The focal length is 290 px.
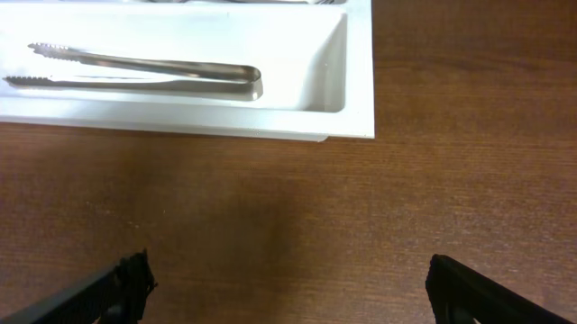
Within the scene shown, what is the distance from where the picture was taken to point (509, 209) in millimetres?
193

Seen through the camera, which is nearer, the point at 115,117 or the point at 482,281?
the point at 482,281

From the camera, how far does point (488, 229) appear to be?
18.8 centimetres

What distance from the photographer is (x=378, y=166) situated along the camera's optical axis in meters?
0.212

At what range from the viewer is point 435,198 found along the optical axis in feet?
0.652

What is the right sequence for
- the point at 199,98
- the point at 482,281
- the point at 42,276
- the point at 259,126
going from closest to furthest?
the point at 482,281 < the point at 259,126 < the point at 42,276 < the point at 199,98

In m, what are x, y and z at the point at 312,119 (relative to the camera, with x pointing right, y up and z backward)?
(0.015, 0.024, -0.170)

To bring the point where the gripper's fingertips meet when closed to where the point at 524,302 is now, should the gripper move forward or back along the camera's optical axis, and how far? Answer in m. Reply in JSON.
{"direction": "back", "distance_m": 0.032}

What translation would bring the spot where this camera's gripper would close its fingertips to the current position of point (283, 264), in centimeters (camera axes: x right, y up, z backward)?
(-0.1, -3.1, -9.1)

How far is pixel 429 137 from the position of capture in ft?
0.721

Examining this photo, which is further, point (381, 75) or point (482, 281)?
point (381, 75)

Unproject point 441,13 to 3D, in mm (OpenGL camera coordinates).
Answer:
(149, 141, -278)

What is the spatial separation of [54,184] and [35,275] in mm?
65

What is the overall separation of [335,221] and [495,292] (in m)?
0.130

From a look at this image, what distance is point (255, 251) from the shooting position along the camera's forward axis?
0.190 m

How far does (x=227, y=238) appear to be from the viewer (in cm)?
19.5

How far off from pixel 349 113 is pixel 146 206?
15.4 cm

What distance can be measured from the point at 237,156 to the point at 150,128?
0.076 metres

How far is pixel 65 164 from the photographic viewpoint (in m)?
0.227

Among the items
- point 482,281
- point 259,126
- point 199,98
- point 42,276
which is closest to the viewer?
point 482,281

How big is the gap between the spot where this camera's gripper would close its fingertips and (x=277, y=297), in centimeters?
9.6

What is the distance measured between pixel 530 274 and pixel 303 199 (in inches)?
5.71

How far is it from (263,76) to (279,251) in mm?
145

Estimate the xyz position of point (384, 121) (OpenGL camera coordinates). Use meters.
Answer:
(0.077, 0.031, -0.228)

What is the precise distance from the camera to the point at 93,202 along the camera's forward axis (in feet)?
0.694

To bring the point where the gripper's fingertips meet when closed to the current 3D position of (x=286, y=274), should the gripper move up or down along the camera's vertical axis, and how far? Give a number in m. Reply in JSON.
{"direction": "down", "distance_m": 0.037}
